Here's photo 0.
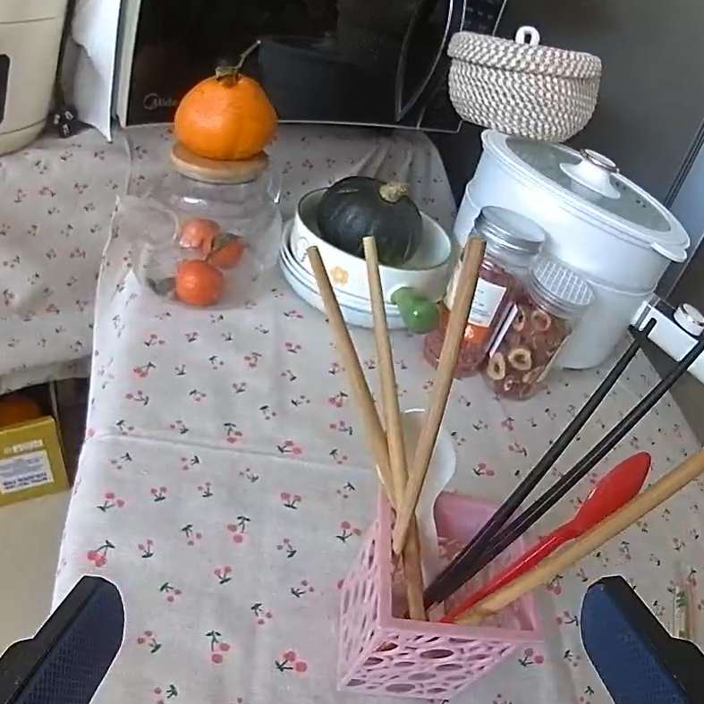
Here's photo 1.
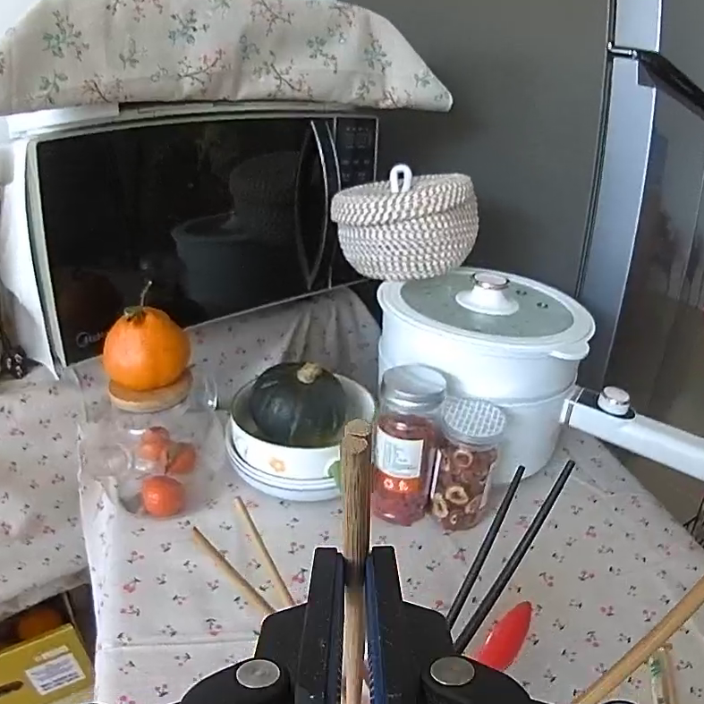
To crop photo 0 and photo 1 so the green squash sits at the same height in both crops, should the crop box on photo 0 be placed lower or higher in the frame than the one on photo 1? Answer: higher
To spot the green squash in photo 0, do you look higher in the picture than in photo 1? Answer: yes
